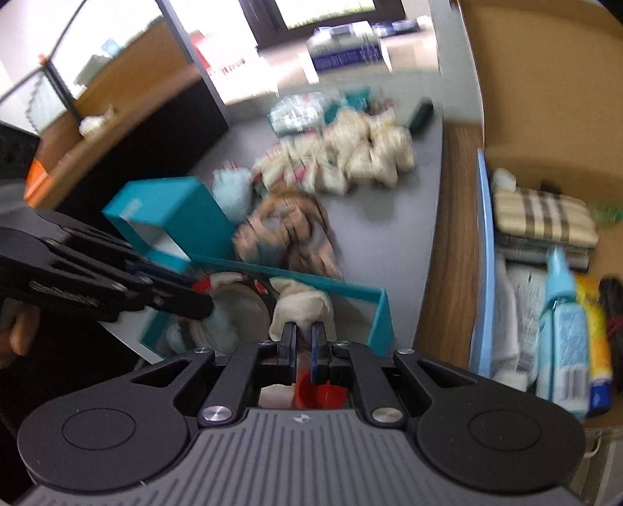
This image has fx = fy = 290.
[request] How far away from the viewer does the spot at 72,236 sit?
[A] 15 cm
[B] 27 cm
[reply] [A]
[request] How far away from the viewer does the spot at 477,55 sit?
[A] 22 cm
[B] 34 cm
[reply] [A]
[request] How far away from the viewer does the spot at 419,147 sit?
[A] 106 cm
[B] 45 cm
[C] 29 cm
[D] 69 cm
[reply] [C]
